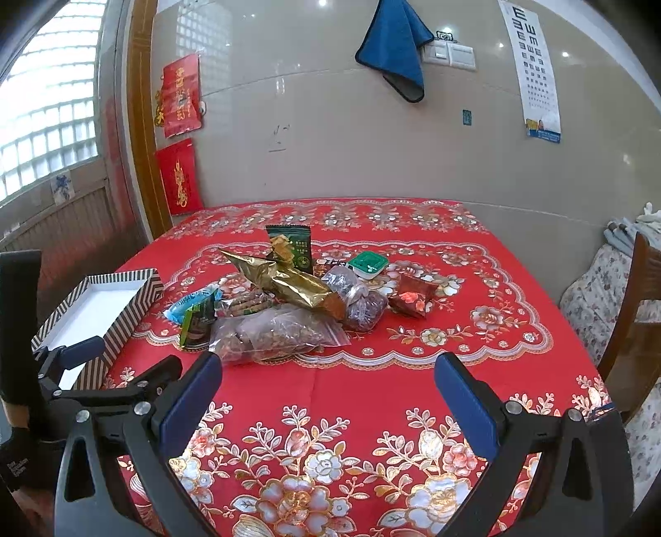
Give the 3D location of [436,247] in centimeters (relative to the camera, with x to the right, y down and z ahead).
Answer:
(19.4, -5.5, 42.3)

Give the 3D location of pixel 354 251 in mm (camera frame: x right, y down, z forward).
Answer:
(45, -45, 425)

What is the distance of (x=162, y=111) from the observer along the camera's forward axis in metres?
0.592

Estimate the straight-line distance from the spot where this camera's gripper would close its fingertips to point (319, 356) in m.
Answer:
0.120

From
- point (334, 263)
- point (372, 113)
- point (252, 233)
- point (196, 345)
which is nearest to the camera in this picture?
point (196, 345)

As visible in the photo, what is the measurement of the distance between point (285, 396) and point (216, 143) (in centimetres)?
76.2

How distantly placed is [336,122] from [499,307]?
2.000ft

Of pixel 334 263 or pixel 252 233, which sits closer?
pixel 334 263

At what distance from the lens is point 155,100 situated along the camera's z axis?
0.568m

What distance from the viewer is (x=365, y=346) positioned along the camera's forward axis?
0.249 m

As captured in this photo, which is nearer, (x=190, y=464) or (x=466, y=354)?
(x=190, y=464)

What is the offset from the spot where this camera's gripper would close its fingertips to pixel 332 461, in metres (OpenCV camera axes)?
(0.002, 0.098, 0.023)

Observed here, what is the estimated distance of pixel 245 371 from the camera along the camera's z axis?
228mm

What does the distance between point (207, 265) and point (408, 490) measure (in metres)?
0.431

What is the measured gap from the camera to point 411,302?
27.4 cm

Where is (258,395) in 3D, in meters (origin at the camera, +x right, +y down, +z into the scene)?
(-0.062, 0.105, 0.204)

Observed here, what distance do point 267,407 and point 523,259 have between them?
0.950 m

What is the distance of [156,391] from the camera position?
11.1 centimetres

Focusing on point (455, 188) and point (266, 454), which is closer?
point (266, 454)

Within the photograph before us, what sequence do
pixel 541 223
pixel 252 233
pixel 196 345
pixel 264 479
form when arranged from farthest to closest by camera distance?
pixel 541 223, pixel 252 233, pixel 196 345, pixel 264 479

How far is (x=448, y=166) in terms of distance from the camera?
0.630m

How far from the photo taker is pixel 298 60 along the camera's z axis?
51.5 cm

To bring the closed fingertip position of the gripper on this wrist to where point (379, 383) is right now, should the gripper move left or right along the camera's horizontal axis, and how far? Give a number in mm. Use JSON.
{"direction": "right", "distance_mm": 45}

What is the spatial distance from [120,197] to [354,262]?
31.26 inches

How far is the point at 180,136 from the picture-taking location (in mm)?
645

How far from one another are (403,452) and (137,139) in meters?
1.013

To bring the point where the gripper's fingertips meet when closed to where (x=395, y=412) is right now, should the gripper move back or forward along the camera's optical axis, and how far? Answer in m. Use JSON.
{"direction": "forward", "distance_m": 0.054}
